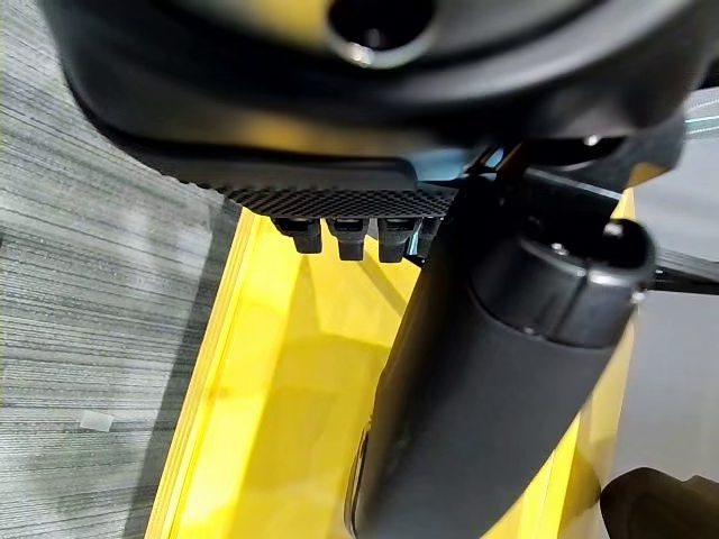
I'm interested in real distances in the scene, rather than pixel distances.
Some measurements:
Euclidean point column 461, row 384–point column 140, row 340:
63.7cm
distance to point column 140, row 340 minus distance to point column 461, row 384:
49.2cm
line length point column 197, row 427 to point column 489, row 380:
48.9cm
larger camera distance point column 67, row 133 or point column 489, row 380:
Point column 67, row 133
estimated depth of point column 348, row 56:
4.2cm
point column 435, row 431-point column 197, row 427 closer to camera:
Point column 435, row 431
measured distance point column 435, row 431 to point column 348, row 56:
6.4cm
